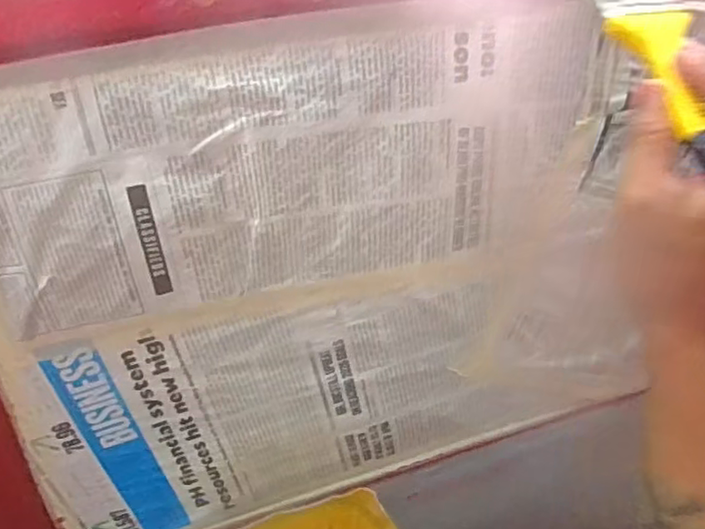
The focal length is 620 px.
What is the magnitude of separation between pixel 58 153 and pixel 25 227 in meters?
0.048

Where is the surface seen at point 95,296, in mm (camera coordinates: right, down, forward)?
(-163, 21, 386)

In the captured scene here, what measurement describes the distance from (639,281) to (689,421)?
81 mm

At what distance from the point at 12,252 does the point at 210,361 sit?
142 mm

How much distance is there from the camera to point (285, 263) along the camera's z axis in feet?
1.359

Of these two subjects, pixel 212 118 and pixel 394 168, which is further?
pixel 394 168

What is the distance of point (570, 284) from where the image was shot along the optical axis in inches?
18.74

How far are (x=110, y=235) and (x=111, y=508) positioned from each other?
23.2 cm

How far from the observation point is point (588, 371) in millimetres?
520

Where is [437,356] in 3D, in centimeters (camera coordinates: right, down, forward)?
(6.4, 7.2, 47.9)

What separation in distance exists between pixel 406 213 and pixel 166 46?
17.6cm

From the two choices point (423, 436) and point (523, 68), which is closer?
point (523, 68)

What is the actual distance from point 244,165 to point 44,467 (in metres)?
0.264

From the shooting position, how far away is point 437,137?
416 mm

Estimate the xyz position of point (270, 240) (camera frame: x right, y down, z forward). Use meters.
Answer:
(-0.054, -0.014, 0.405)

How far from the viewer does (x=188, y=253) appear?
1.288ft

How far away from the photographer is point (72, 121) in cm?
35.5

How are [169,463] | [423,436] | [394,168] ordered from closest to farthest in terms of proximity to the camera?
[394,168], [169,463], [423,436]

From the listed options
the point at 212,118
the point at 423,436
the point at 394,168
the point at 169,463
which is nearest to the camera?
the point at 212,118

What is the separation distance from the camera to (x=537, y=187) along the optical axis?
44.4cm

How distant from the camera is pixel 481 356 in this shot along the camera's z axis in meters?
0.491

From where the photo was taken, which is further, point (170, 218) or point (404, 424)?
point (404, 424)

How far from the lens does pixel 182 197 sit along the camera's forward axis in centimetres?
38.1
